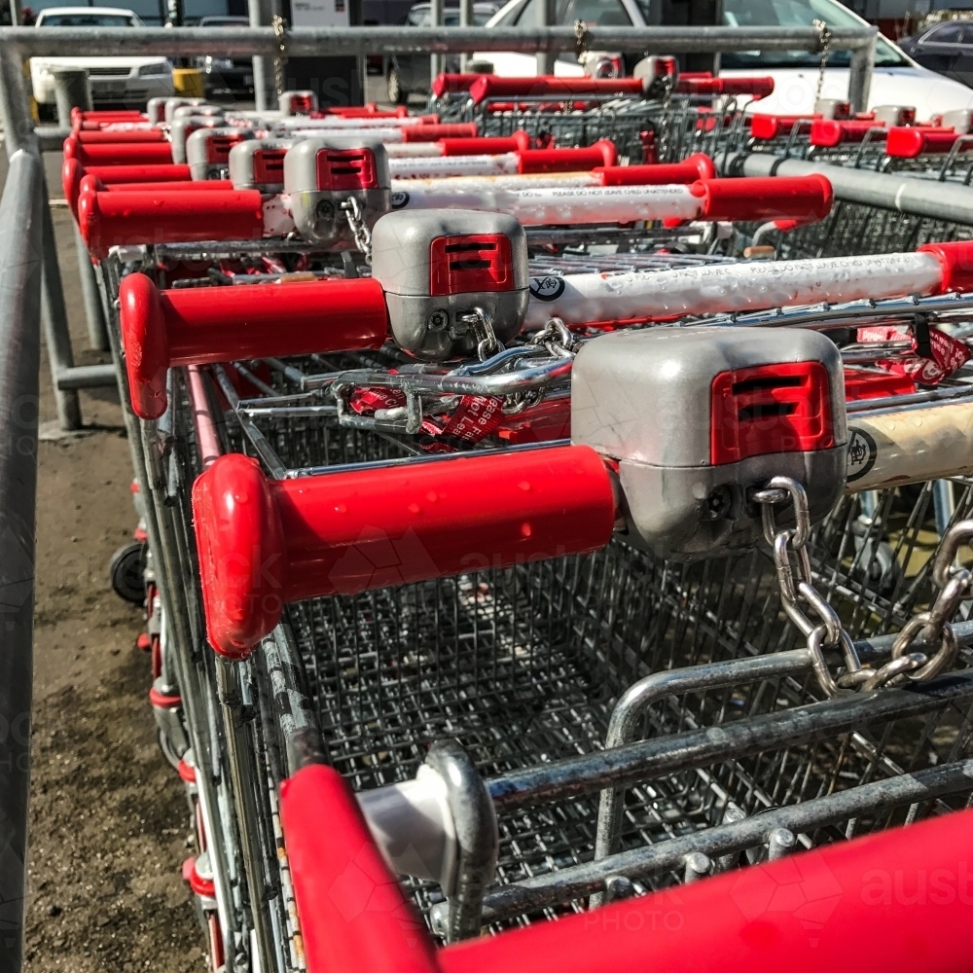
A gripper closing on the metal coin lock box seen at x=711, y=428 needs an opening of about 8.4 centimetres.
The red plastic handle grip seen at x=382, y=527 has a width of 3.4 centimetres.
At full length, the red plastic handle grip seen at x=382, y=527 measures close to 12.3 centimetres.
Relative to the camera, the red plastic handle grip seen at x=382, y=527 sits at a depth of 46.4 centimetres.
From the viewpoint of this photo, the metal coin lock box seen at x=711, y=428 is 47.2 centimetres away.
